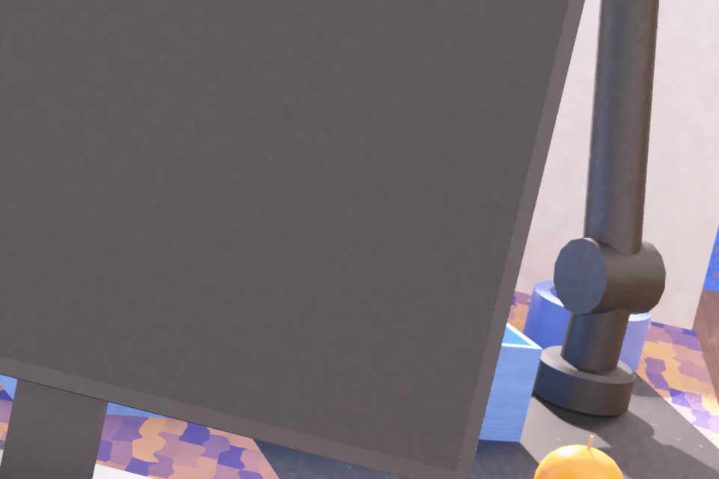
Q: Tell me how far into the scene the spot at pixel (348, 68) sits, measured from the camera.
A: 1.66 m.
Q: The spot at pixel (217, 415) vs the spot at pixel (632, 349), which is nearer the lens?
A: The spot at pixel (217, 415).
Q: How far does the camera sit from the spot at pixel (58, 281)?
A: 1.71 m.
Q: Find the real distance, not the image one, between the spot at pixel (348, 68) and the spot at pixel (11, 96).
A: 0.21 m.
